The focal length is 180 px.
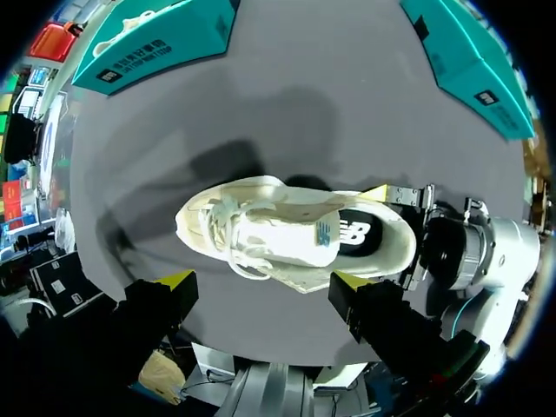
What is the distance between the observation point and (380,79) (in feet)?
0.656

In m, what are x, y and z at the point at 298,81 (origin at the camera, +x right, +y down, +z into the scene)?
(0.040, -0.187, 0.223)

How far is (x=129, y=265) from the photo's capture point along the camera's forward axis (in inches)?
12.89

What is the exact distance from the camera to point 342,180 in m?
0.237

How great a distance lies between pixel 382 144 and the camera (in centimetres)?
21.9

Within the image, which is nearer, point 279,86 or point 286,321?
point 279,86

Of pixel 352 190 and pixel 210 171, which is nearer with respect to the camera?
pixel 352 190

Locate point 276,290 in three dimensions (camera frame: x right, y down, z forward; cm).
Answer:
(0.8, 13.3, 27.5)

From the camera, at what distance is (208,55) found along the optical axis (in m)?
0.227

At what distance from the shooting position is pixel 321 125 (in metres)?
0.230

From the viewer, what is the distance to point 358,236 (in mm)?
205

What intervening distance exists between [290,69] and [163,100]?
233 millimetres

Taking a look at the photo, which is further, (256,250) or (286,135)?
(286,135)

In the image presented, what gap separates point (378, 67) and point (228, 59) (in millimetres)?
250

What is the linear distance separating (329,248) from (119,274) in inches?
20.33

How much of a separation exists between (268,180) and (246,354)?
37.4 cm

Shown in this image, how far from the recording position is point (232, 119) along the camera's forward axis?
24.6 centimetres

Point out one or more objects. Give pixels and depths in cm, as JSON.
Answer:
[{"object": "shoe", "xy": [278, 239], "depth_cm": 17.1}]
